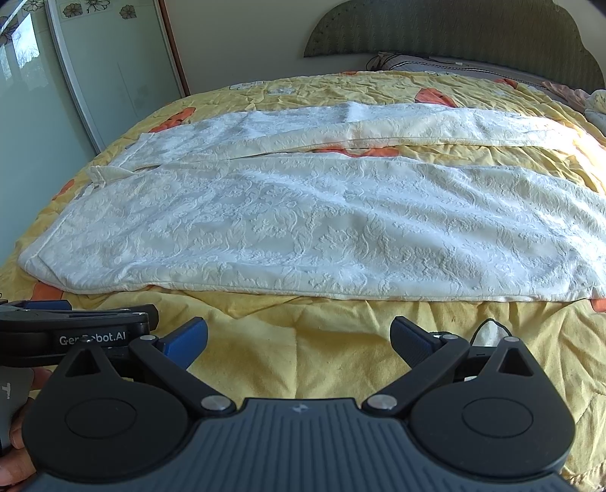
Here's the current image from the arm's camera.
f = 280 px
**Along the viewing direction, how far away is the spot at pixel (x=188, y=228)? (in cm)**
about 25.0 centimetres

**Distance from camera to the spot at pixel (x=97, y=263): does it exceed 13 centimetres?**
yep

**Could you check if the spot at pixel (x=445, y=460) is closer to the camera than 2 centimetres?**
nope

**What's the depth to the spot at pixel (x=234, y=191)? (in cm)**
about 27.4 centimetres

**Quick one: the spot at pixel (x=423, y=418) nearer the lens than the spot at pixel (x=121, y=295)?**
yep

**What is the Euclidean distance between the spot at pixel (x=423, y=418) and the spot at pixel (x=445, y=460)? (in cm)**
about 1.3 centimetres

